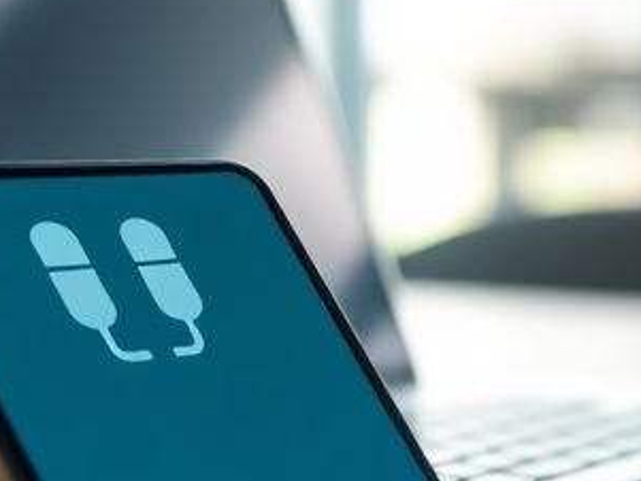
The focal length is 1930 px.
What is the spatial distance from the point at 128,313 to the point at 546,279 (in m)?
1.35

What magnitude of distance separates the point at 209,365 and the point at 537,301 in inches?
40.0

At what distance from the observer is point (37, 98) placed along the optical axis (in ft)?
2.21

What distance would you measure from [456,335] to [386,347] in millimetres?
347

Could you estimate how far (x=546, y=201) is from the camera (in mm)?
4718

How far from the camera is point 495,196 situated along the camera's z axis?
15.6 feet

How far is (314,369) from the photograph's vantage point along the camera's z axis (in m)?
0.44

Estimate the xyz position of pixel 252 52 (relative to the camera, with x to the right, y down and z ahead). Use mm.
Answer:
(-28, -78, 814)

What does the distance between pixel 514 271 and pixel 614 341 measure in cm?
61

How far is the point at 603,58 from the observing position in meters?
4.69

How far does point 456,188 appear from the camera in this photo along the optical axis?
484 cm

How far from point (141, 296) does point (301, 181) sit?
398 millimetres

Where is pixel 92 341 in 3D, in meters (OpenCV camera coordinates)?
(-0.05, 0.02, 0.41)

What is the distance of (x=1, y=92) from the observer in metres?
0.66

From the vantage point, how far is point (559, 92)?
4753mm

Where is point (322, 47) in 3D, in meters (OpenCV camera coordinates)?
(0.01, -0.49, 4.98)

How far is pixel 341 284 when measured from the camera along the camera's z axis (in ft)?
2.72

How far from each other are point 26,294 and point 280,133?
0.42 m
